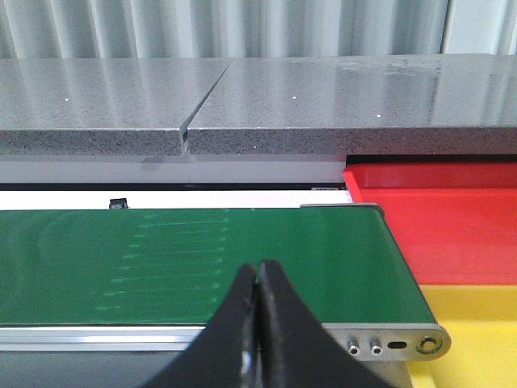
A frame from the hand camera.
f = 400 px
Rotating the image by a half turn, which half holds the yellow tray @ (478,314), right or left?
left
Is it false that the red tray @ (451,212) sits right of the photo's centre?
no
